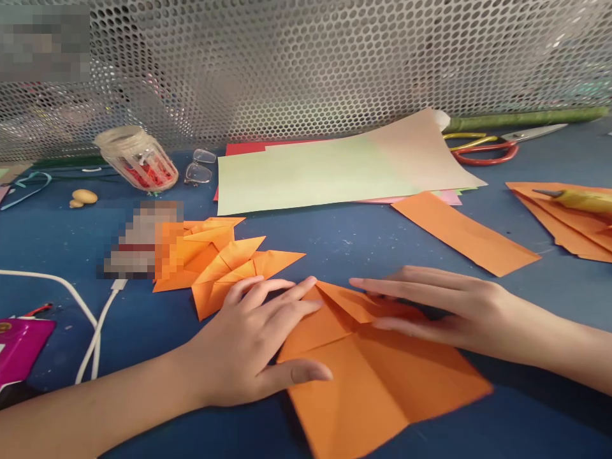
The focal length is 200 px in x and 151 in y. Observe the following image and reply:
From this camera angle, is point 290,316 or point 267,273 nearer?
point 290,316

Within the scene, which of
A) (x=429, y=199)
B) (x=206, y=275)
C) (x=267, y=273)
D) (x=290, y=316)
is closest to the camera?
(x=290, y=316)

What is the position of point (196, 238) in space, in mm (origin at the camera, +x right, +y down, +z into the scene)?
(-140, 16, 236)

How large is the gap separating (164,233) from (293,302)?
0.614 feet

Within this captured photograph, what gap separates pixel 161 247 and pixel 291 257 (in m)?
0.166

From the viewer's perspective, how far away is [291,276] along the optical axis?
0.236 metres

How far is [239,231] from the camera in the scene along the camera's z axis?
27.2cm

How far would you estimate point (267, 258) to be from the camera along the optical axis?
0.743ft

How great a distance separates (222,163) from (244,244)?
0.824 feet

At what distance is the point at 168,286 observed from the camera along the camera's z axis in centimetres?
20.7

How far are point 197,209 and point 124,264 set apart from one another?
0.468 feet

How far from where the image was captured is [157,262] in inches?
8.64

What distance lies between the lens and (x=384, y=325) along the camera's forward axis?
0.631 feet

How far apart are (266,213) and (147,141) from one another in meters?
0.221

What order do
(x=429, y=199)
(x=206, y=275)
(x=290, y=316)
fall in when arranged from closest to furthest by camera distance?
(x=290, y=316), (x=206, y=275), (x=429, y=199)

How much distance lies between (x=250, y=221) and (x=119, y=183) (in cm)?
30.1

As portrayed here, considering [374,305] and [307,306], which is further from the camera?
[374,305]

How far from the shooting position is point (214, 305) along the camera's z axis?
19.5cm

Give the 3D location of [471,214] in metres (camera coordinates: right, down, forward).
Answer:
(0.207, -0.026, 0.325)

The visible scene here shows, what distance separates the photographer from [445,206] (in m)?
0.327

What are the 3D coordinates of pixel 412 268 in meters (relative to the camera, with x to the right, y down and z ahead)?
(0.092, 0.046, 0.212)

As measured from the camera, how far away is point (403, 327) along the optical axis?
0.190 metres
